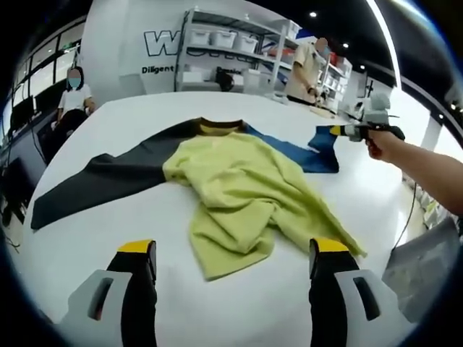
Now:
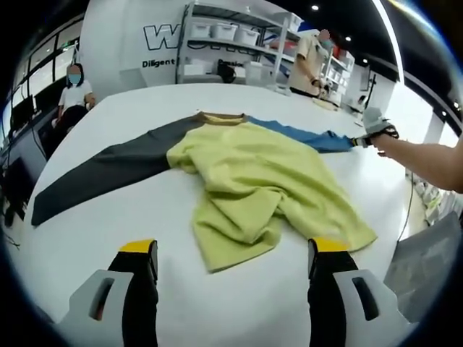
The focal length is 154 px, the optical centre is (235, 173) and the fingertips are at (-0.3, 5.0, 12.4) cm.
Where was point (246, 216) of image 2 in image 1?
[240, 227]
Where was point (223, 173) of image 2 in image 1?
[217, 187]
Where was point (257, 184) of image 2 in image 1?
[251, 196]
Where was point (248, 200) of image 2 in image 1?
[242, 212]
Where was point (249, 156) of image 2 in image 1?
[242, 169]
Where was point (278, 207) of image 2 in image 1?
[271, 217]
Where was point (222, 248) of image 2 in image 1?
[218, 258]
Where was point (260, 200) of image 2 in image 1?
[253, 212]
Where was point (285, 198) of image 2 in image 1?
[278, 209]
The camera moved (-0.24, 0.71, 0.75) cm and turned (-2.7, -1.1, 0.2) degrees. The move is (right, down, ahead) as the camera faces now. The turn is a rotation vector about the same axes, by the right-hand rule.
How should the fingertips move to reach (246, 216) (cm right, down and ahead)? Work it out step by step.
Match in image 1: (240, 227)
Lens distortion: small
Corrected for the turn = (240, 227) rotated by (2.7, 1.1, -0.2) degrees = (243, 219)
Parallax in x = 243 - 246 = -3 px, too small to triangulate
Estimated depth: about 16.3 cm
Right of the camera: about 1.2 cm
Down from the camera: about 4.7 cm
Offset = (right, down, depth) - fingertips = (1.2, 4.7, 16.3) - (-0.3, 5.0, 12.4) = (1.5, -0.3, 3.9) cm
Between the fingers? no
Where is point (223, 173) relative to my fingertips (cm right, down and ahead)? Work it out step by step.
Match in image 1: (217, 187)
Lens distortion: small
Corrected for the turn = (217, 187) rotated by (2.7, 1.1, -0.2) degrees = (220, 180)
Parallax in y = 180 - 173 = 7 px, too small to triangulate
Estimated depth: about 20.4 cm
Right of the camera = (x - centre x) * depth / focal length = (223 - 235) * 20.4 / 154 = -1.6 cm
Down from the camera = (y - centre y) * depth / focal length = (173 - 173) * 20.4 / 154 = 0.0 cm
Offset = (right, down, depth) - fingertips = (-1.6, 0.0, 20.4) - (-0.3, 5.0, 12.4) = (-1.3, -5.0, 8.0) cm
Between the fingers? no
